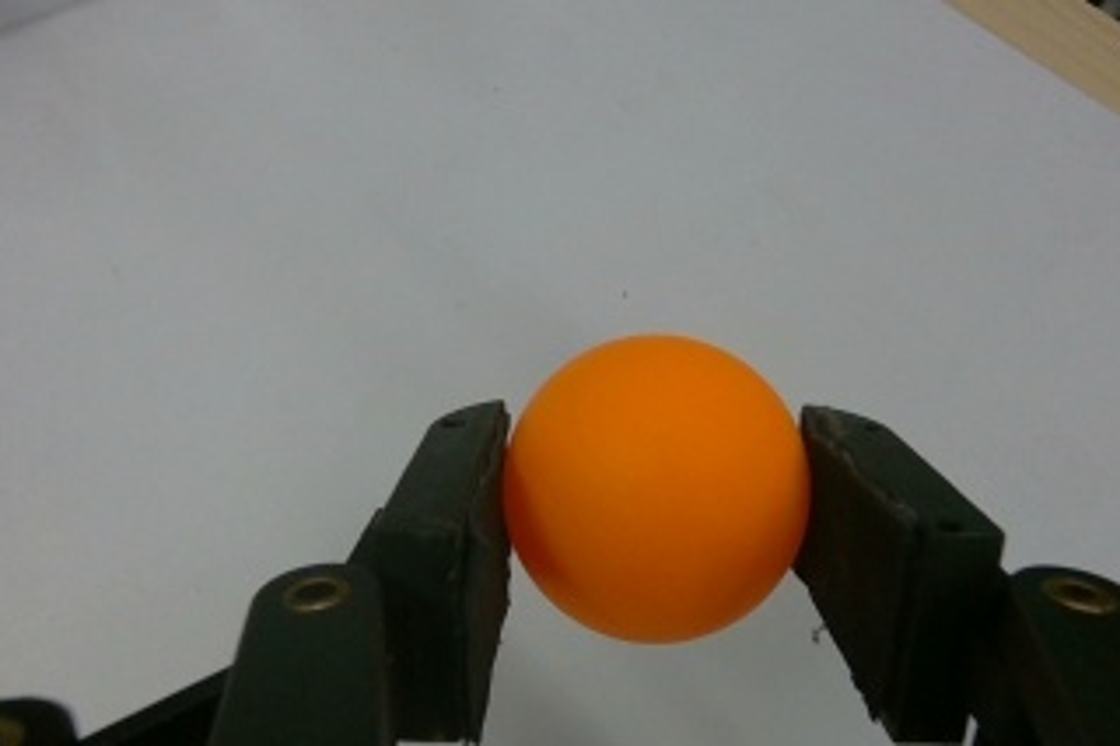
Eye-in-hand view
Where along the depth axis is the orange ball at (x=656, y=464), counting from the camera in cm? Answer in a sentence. Its depth is about 8.4 cm.
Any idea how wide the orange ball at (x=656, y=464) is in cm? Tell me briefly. Something like 3.6 cm.
